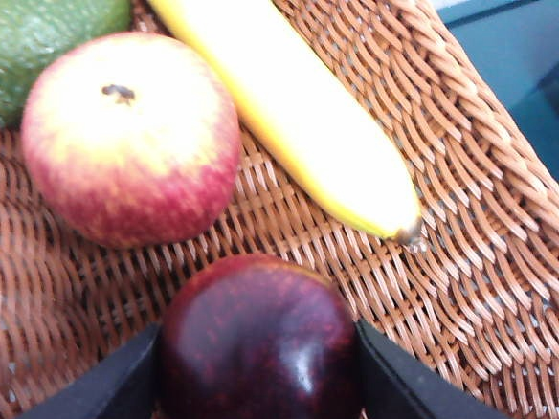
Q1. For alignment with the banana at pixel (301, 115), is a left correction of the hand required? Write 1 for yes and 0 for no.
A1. 0

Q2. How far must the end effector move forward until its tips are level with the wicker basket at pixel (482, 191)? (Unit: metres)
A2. 0.043 m

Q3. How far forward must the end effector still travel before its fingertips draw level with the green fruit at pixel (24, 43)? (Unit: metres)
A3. 0.063 m

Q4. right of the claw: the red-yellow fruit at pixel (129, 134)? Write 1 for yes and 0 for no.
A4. 0

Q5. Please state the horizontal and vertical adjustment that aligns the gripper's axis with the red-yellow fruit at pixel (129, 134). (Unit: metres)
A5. Left by 0.038 m, up by 0.053 m

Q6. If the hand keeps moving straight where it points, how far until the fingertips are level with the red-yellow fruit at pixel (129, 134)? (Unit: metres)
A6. 0.021 m

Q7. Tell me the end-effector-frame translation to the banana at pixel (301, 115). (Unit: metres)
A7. Right by 0.014 m, up by 0.055 m, forward by 0.058 m

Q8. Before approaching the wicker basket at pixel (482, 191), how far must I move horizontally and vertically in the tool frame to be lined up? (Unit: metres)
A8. Right by 0.077 m, up by 0.030 m

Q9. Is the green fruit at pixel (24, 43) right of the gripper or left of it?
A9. Left

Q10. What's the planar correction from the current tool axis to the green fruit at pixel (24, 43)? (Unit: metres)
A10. Left by 0.084 m, up by 0.079 m

